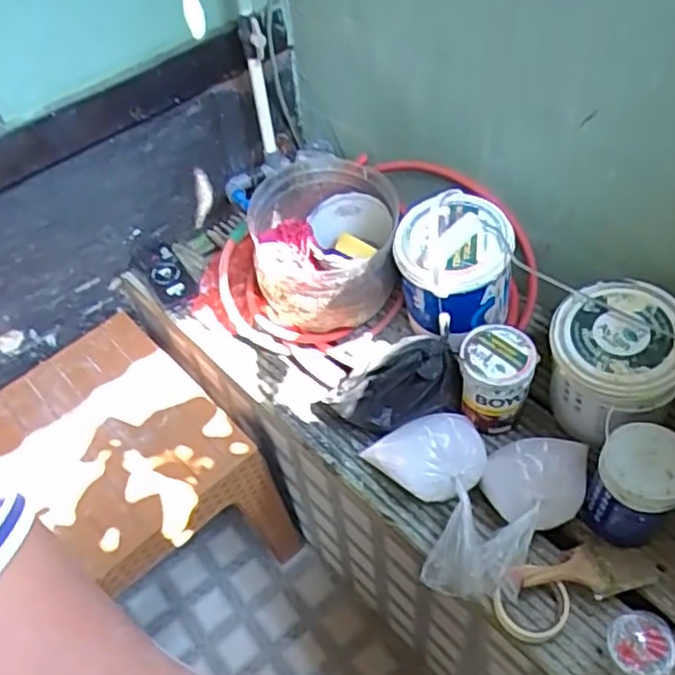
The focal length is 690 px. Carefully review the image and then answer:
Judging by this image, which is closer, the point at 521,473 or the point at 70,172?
the point at 521,473

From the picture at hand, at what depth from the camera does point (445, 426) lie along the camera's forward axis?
38.97 inches

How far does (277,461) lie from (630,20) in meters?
0.902

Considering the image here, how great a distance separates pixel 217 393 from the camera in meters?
1.280

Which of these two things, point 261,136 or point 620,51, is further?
point 261,136

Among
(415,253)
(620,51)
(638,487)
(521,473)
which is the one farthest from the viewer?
(415,253)

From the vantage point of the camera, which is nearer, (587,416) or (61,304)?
(587,416)

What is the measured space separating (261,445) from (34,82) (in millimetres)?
698

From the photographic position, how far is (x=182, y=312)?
1.249m

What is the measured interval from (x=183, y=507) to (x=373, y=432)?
13.61 inches

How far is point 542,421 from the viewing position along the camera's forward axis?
110.0 cm

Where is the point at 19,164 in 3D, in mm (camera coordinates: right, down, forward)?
(-474, -258, 1028)

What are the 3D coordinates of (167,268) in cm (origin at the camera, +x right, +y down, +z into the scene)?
(-31.2, -12.7, 126.1)

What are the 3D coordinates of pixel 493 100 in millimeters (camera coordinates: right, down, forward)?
(233, -354, 1028)

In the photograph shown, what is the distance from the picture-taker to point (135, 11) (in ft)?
3.364

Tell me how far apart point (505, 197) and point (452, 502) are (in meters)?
0.512

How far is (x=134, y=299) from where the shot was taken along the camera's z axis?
4.405 feet

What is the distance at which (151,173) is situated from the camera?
3.994 ft

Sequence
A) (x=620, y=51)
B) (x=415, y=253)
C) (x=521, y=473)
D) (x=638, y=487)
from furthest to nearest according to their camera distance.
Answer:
(x=415, y=253) → (x=521, y=473) → (x=638, y=487) → (x=620, y=51)

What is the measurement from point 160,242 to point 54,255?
7.73 inches

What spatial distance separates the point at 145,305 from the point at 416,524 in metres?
0.664

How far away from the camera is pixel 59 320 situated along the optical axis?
1276 millimetres

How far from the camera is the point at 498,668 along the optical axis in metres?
1.034
